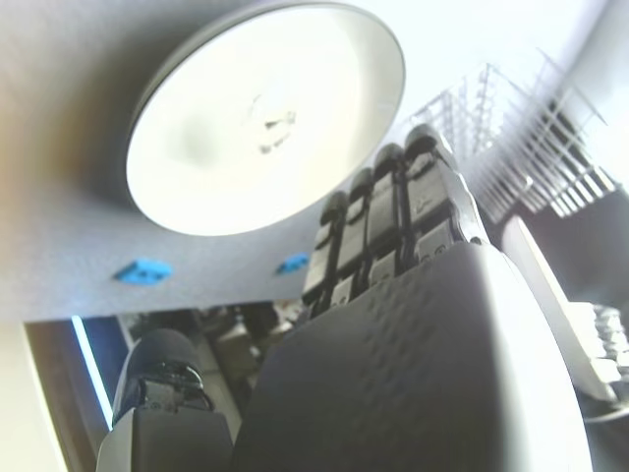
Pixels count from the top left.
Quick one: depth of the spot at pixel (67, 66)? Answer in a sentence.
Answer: The camera is 133 mm from the spot at pixel (67, 66).
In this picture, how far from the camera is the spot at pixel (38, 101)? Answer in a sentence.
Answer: The spot at pixel (38, 101) sits about 138 mm away.
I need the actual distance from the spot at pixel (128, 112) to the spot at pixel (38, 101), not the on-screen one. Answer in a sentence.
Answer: They're about 36 mm apart.
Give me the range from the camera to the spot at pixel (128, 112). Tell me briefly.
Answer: Roughly 165 mm.
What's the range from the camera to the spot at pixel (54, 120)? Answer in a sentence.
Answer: The spot at pixel (54, 120) sits about 148 mm away.
